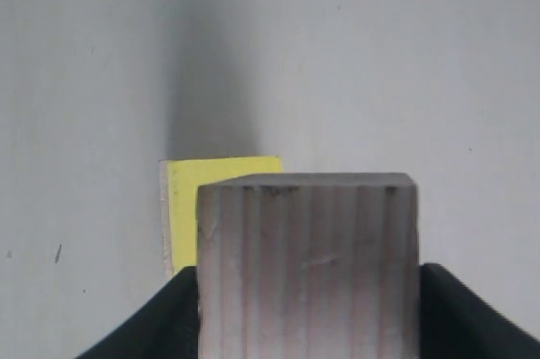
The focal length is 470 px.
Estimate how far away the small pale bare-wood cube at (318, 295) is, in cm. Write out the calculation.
Actual span ≈ 4.5 cm
Opposite edges: (200, 295), (417, 295)
Span in the image = 417 - 200 = 217 px
Distance from the camera = focal length * actual span / span in the image = 470 * 4.5 / 217 = 9.7 cm
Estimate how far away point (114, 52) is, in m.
0.39
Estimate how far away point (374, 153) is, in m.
0.42
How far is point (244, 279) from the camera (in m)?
0.10
